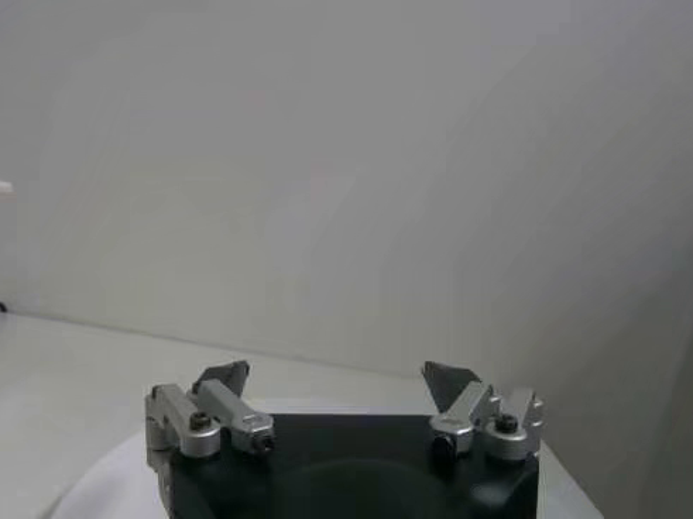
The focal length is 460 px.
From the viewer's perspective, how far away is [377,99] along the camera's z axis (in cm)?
55.1

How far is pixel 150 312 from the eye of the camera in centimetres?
59.0

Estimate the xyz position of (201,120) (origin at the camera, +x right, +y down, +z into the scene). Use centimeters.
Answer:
(-17.9, -17.0, 55.6)

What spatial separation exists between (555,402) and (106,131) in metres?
0.67

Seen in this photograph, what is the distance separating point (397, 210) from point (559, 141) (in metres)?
0.20

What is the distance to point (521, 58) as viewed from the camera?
54.4 cm

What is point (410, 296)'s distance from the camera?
589 millimetres

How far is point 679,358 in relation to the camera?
23.82 inches

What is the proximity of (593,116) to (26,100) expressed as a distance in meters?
0.69

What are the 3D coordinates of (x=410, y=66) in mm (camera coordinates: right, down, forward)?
(73, -225, 545)

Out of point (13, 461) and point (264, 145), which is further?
point (264, 145)

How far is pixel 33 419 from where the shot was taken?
1.194 feet

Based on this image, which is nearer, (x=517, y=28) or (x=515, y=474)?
(x=515, y=474)

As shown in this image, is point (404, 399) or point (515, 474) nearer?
point (515, 474)

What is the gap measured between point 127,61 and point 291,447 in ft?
1.84

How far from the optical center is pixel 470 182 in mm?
566

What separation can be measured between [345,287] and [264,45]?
12.07 inches

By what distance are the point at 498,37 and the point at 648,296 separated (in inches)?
14.30

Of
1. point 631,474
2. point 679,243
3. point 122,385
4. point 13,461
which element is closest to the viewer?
point 13,461

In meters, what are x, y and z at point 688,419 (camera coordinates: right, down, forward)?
(0.433, 0.204, 0.613)

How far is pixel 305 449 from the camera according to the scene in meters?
0.15

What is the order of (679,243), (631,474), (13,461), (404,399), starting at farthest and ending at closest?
(631,474) → (679,243) → (404,399) → (13,461)

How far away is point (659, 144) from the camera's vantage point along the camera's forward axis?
0.56 metres
